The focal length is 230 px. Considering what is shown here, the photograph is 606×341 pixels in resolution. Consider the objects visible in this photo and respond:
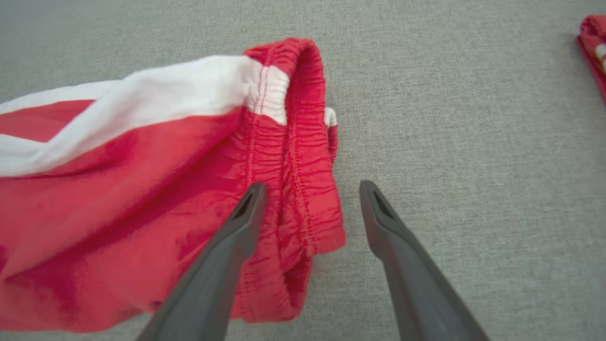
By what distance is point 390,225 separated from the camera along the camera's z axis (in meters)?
0.080

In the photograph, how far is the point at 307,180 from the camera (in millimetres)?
108

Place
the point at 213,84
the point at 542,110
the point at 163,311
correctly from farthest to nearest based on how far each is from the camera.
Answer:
the point at 542,110 > the point at 213,84 > the point at 163,311

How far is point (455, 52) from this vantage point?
5.97 inches

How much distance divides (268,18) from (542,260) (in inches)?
8.97

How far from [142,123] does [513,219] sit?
0.190 m

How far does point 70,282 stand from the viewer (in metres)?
0.110

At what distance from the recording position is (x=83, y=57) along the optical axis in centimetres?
18.3

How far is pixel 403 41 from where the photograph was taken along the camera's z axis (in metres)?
0.158

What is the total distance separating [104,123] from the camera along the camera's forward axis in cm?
10.6

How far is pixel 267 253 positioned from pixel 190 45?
165 millimetres

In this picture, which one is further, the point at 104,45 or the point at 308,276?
the point at 104,45

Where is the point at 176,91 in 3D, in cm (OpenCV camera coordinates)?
(-5.6, -3.4, 10.2)

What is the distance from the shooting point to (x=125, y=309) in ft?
0.372

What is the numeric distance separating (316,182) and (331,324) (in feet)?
0.225

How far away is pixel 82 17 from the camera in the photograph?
0.687 feet

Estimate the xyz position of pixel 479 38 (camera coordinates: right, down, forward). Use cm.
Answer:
(12.1, -8.9, 15.5)

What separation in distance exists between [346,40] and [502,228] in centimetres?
14.8

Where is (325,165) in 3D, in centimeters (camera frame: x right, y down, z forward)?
(1.0, -0.2, 10.8)

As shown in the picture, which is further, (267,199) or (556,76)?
(556,76)

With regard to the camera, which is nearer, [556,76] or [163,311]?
[163,311]

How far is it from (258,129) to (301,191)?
0.036m

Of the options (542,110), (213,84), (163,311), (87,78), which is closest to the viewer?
(163,311)
